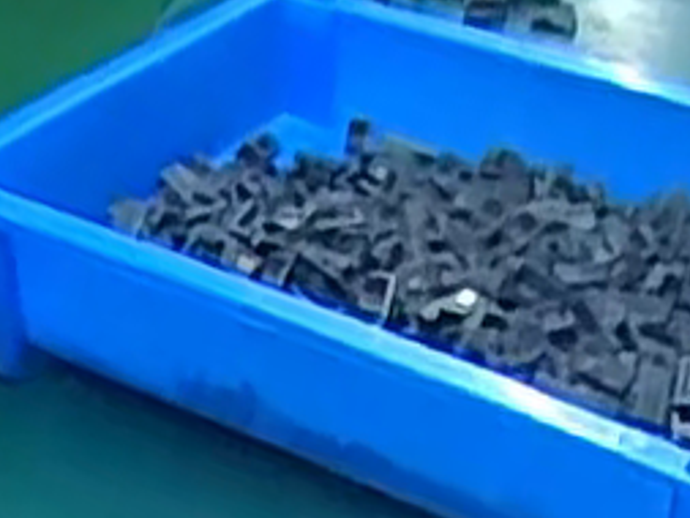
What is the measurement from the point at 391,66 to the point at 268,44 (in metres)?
0.050

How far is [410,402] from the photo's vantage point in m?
0.477

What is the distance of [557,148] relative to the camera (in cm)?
64.6

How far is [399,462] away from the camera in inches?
19.62

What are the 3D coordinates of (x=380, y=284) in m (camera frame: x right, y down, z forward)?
(0.011, 0.008, 0.546)

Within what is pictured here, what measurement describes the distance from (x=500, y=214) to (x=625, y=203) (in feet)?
0.156

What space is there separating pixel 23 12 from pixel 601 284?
0.781 meters

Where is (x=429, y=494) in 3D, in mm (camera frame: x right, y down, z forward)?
(25, 69, 501)

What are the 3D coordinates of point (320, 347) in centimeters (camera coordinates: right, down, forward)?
(-0.7, 2.5, 48.6)

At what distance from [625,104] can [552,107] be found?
31mm

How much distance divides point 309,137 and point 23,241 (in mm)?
184

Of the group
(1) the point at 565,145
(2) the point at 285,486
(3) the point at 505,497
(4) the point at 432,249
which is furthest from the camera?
(1) the point at 565,145

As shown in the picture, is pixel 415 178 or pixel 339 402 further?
pixel 415 178

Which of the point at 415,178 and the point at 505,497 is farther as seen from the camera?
the point at 415,178

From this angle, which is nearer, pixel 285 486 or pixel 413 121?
pixel 285 486

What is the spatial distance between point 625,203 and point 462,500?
0.165 metres

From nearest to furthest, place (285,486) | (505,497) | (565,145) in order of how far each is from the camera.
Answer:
1. (505,497)
2. (285,486)
3. (565,145)

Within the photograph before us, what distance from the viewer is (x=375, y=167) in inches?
25.25

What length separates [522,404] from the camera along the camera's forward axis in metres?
0.453

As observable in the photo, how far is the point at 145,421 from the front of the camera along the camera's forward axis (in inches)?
21.79

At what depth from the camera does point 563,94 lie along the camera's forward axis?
0.636 meters

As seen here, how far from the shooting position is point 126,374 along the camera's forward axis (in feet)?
1.810

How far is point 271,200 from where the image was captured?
2.045ft
